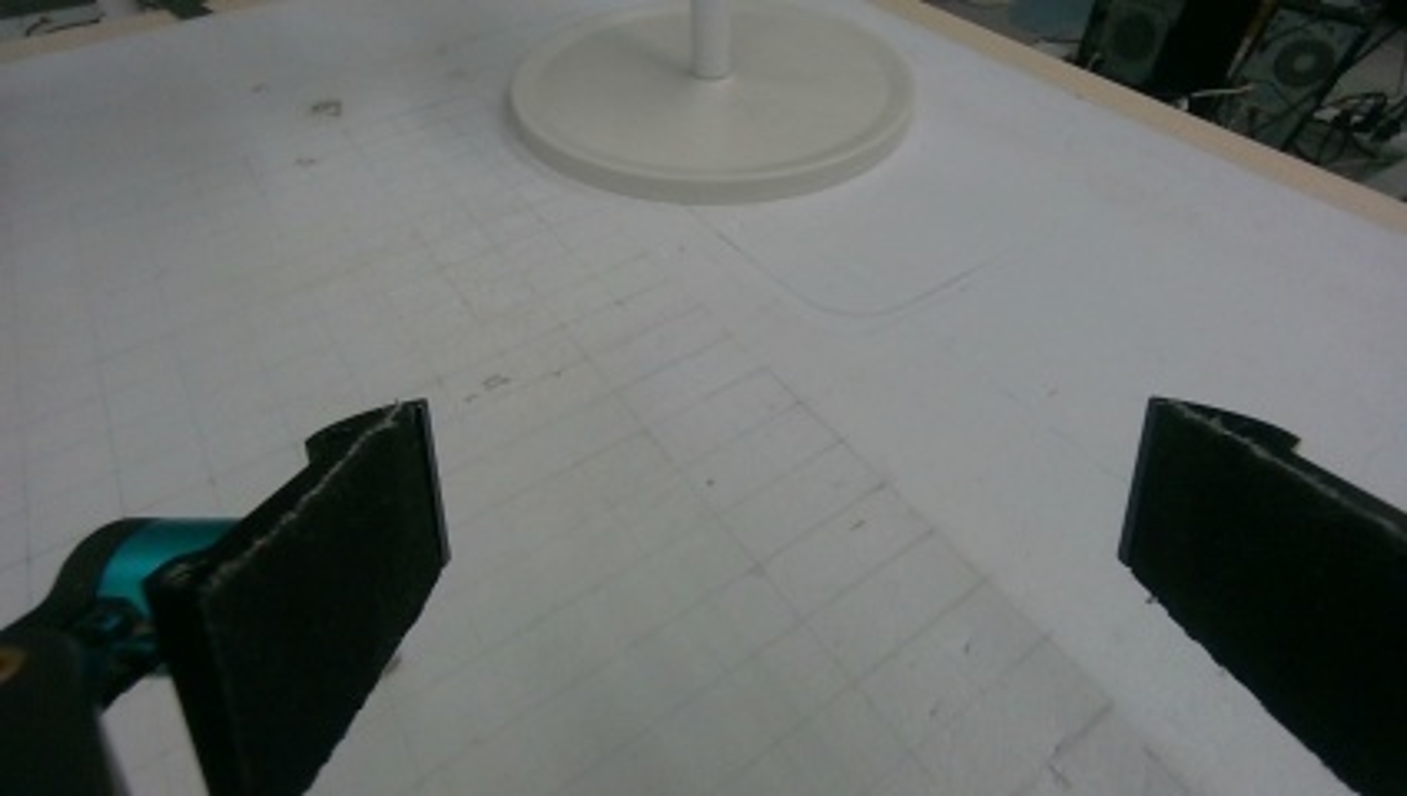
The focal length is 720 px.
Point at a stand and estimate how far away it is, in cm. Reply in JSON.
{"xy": [715, 107], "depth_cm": 35.0}
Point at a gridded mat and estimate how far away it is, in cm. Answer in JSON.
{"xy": [698, 499], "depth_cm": 21.0}
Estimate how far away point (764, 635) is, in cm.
18.1
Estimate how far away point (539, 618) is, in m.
0.185
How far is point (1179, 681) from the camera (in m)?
0.171
